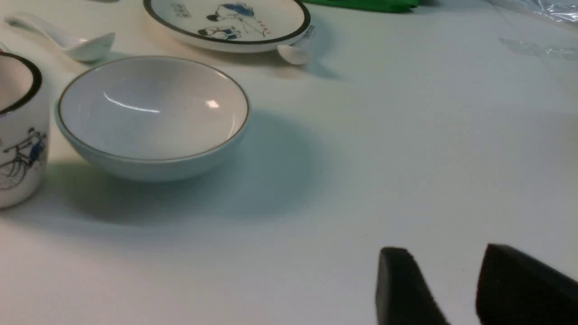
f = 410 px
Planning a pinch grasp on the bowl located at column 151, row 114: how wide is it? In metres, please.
Around 0.123 metres

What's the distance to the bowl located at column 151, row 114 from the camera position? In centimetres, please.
Around 34.6 centimetres

